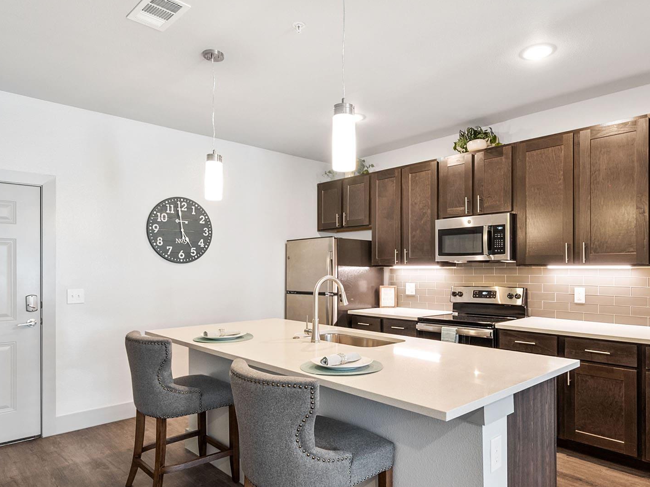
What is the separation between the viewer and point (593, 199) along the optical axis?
3.20m

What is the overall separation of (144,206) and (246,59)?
1.83m

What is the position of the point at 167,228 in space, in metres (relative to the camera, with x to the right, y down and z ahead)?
(-1.42, -0.12, 4.32)

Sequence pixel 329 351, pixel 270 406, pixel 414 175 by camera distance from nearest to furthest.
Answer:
pixel 270 406 < pixel 329 351 < pixel 414 175

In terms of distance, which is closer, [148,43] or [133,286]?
[148,43]

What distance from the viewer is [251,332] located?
2915 millimetres

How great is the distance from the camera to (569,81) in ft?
10.6

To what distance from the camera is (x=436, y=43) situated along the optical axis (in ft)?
8.95

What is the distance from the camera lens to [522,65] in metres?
2.99

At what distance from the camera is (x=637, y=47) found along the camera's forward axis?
2.69 metres

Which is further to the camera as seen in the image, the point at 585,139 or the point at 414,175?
the point at 414,175

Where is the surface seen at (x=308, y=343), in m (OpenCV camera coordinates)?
(-0.09, 0.57, 2.54)

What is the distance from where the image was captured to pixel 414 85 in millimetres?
3343

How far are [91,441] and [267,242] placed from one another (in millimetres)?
2437

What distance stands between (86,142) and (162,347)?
232 cm

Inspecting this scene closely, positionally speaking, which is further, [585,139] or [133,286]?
[133,286]

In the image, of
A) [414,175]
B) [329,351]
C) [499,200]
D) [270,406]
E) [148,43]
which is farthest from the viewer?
[414,175]

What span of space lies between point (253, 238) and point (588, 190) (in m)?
3.13

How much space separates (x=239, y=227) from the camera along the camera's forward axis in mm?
4804

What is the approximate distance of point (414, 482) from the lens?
67.1 inches

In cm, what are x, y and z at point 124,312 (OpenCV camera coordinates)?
(-171, 61, 404)

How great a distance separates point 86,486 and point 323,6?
118 inches

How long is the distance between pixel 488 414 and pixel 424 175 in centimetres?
319
